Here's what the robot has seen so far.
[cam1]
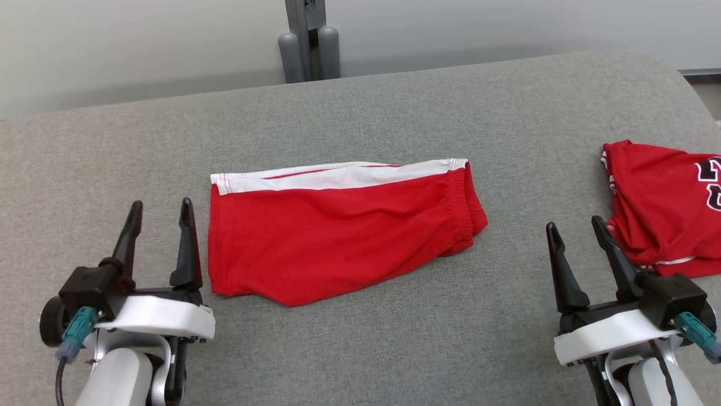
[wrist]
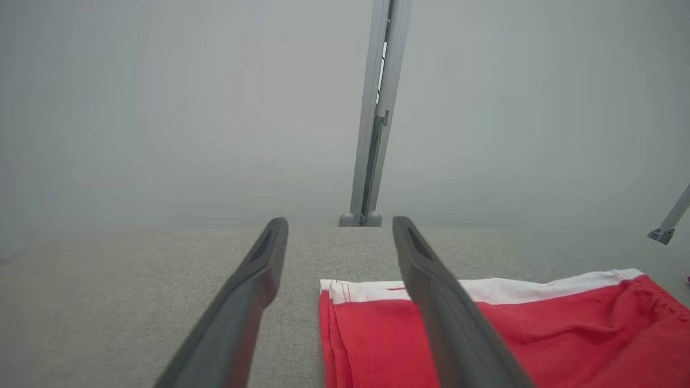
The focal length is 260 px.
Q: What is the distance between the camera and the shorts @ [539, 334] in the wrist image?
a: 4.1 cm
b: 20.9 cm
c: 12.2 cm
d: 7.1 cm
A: b
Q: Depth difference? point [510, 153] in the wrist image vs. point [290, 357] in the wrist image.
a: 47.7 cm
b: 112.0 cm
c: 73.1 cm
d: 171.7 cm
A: a
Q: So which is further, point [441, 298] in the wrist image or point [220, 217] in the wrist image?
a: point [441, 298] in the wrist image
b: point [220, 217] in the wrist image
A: b
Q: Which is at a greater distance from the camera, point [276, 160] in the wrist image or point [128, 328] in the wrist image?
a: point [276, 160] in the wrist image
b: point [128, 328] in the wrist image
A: a
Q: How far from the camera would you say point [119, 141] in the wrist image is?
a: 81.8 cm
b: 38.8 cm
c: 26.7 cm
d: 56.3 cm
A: d
